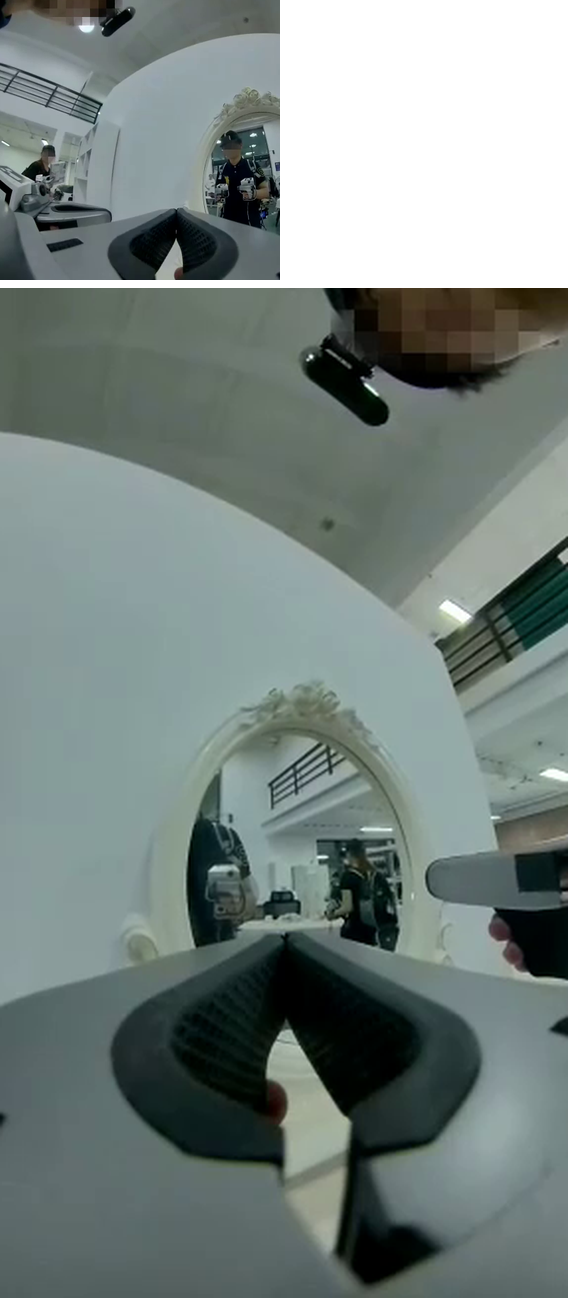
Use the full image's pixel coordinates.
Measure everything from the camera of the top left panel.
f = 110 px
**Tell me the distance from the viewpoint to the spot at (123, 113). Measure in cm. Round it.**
Around 140 cm.

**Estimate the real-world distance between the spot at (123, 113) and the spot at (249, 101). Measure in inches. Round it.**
Around 51 in.

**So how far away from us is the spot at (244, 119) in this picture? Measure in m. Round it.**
Around 0.29 m.

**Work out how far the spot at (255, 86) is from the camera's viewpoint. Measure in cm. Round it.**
Around 27 cm.

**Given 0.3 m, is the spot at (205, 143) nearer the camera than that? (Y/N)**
N.

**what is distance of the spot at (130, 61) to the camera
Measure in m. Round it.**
Around 3.51 m.

